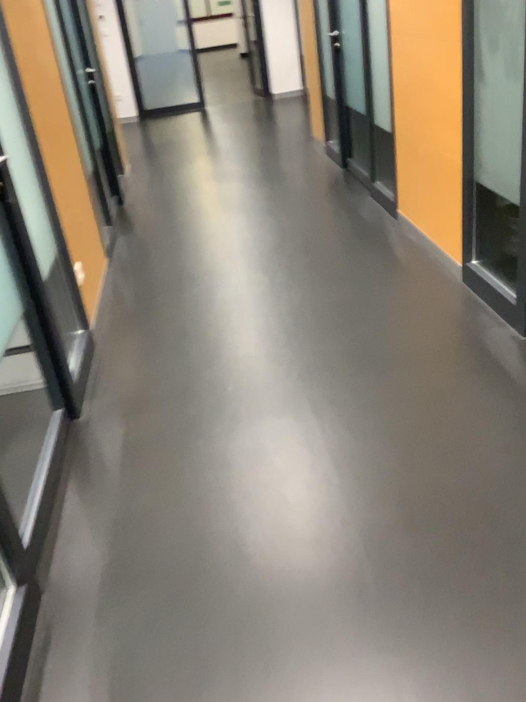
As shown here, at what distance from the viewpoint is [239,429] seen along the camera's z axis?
8.22 ft

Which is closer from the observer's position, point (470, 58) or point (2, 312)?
point (2, 312)

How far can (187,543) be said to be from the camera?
203cm

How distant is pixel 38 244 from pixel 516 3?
2.01 meters

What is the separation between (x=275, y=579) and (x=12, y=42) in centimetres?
223

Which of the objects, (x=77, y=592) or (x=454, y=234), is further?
(x=454, y=234)

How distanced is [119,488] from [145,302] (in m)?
1.56

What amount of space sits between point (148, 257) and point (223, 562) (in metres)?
2.70

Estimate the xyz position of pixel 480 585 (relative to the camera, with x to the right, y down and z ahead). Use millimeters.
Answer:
(540, 582, 1738)

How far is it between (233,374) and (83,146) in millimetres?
1686

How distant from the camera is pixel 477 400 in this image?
2450 mm

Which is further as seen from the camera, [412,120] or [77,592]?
[412,120]

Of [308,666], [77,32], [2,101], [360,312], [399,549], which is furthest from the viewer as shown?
[77,32]

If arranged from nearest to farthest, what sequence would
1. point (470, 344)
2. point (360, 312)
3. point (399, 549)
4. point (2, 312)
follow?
point (399, 549), point (2, 312), point (470, 344), point (360, 312)

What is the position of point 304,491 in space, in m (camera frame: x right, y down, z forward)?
(0.13, 0.43, 2.16)

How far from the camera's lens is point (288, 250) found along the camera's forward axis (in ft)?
13.4

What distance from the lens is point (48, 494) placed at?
89.7 inches

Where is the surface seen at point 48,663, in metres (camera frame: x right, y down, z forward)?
(-0.52, 0.76, 1.70)

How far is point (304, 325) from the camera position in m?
3.17

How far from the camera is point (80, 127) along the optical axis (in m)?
3.73

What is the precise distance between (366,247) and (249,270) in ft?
2.25

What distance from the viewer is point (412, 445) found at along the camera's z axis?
2279 mm

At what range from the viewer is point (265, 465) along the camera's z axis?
2.30 meters
